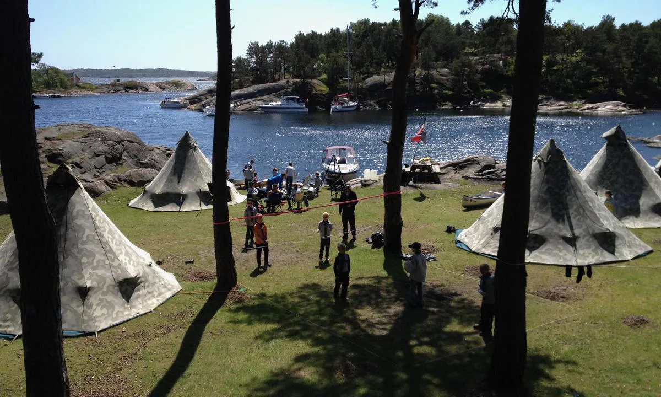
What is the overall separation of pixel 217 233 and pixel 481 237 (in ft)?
29.0

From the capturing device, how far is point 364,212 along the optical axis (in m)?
23.0

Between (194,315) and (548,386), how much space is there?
8009 millimetres

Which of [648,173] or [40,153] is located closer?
[648,173]

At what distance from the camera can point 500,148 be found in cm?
6272

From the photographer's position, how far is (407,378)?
31.3 feet

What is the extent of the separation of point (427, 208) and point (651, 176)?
894 cm

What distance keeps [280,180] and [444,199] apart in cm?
859

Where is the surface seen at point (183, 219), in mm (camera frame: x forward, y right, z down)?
(22234, -6396, 897)

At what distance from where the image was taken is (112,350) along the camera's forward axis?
35.3 feet

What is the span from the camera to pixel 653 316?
11789 millimetres

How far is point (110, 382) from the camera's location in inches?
376

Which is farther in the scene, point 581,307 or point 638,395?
point 581,307

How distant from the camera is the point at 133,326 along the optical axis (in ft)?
39.1

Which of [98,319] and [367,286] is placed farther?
[367,286]

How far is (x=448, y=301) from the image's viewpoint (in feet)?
43.5

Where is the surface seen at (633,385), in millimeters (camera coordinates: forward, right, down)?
(9133, 5407, 3334)

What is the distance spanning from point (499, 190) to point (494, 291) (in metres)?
15.5

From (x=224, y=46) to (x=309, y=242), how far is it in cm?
813

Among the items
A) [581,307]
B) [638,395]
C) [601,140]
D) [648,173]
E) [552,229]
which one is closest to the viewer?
[638,395]

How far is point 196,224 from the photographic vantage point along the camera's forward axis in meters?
21.2

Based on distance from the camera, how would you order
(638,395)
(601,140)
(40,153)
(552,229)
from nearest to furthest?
(638,395) < (552,229) < (40,153) < (601,140)

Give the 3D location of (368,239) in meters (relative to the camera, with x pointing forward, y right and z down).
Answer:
(18.72, 1.38, 1.50)
